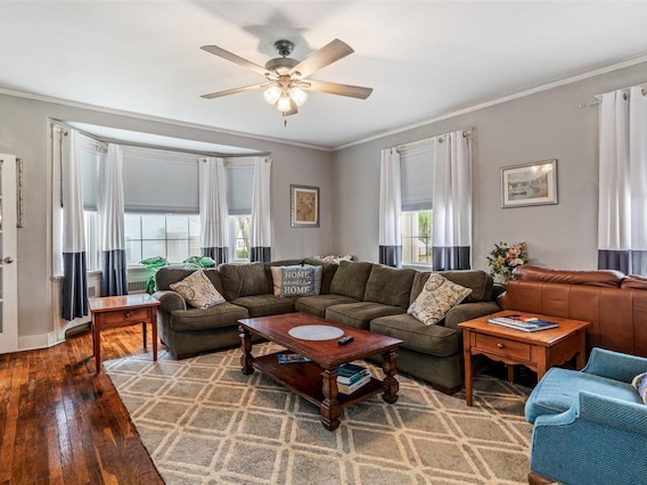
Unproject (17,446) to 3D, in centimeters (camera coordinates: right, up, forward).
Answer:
(-185, -123, 212)

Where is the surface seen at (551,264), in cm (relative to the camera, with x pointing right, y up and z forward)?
(234, -23, 377)

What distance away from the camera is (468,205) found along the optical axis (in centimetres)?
438

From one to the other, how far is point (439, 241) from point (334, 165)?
2.58 meters

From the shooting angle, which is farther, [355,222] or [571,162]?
[355,222]

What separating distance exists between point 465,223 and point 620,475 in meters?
3.23

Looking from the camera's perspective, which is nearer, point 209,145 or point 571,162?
point 571,162

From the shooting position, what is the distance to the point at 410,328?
10.1 ft

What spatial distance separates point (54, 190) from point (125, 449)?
3.24 meters

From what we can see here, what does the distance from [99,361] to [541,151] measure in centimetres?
480

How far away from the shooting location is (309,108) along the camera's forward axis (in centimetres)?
436

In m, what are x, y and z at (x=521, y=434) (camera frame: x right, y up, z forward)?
(1.23, -1.20, 2.28)

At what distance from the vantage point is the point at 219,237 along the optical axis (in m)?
5.69

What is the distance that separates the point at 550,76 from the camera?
354cm

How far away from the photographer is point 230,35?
8.85 feet

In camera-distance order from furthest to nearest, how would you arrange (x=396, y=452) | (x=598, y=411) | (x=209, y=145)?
(x=209, y=145), (x=396, y=452), (x=598, y=411)

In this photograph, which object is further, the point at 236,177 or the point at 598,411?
the point at 236,177

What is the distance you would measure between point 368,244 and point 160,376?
11.8ft

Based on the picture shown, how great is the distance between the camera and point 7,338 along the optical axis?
3.70 metres

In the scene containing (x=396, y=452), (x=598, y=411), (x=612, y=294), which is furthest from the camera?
(x=612, y=294)

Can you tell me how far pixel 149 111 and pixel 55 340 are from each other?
2.91 meters

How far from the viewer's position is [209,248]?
221 inches

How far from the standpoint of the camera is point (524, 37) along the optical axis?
2.81 m
